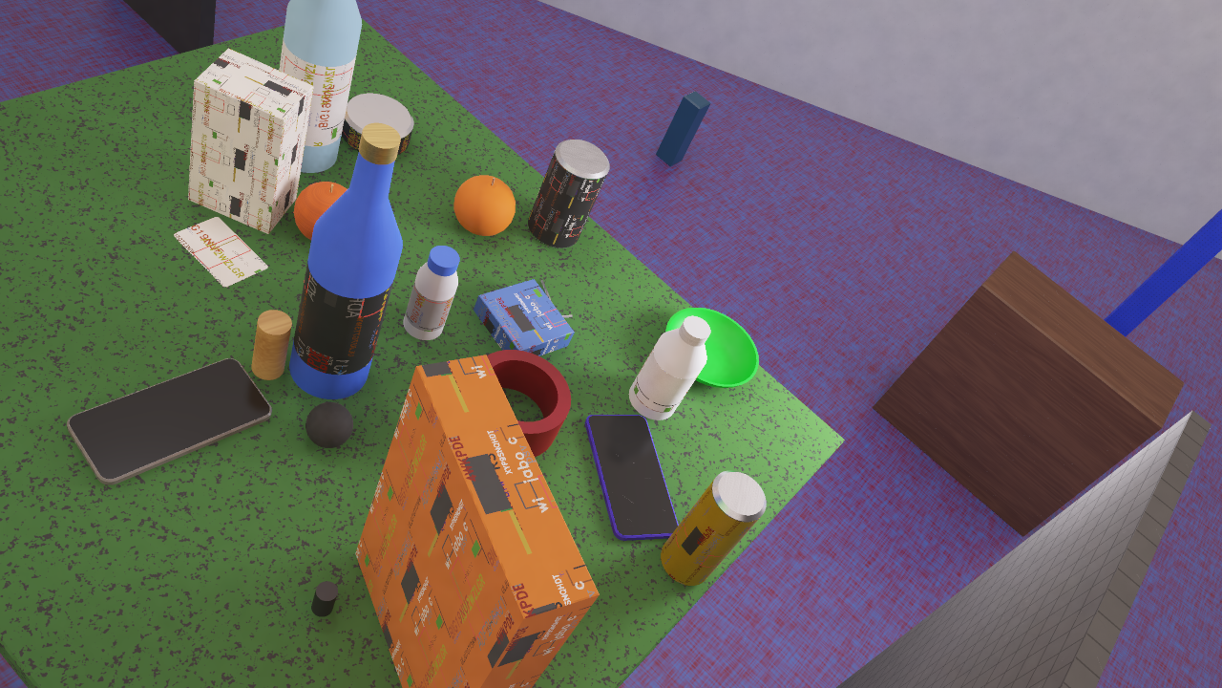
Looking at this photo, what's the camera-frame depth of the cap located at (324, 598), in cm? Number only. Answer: 82.4
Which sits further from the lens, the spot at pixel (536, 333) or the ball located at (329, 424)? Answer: spot at pixel (536, 333)
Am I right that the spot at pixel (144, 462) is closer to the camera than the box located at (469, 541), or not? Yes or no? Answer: no
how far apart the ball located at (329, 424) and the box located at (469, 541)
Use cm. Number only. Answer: 31.0
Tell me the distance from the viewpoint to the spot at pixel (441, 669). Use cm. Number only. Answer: 74.2
